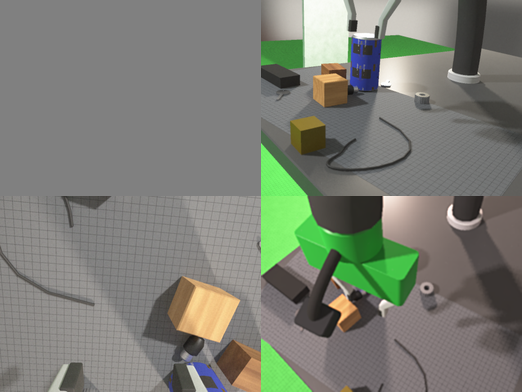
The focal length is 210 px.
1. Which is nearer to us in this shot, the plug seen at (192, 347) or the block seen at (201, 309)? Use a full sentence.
From the camera's viewpoint, the closer of the plug seen at (192, 347) and the block seen at (201, 309) is the block.
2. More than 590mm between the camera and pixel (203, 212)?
No
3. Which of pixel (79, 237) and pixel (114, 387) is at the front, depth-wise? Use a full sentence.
Out of pixel (79, 237) and pixel (114, 387), closest to the camera is pixel (79, 237).
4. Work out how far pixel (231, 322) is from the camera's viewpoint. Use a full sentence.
The camera is separated from pixel (231, 322) by 276mm.
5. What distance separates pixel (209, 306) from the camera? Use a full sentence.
The picture puts pixel (209, 306) at a depth of 215mm.
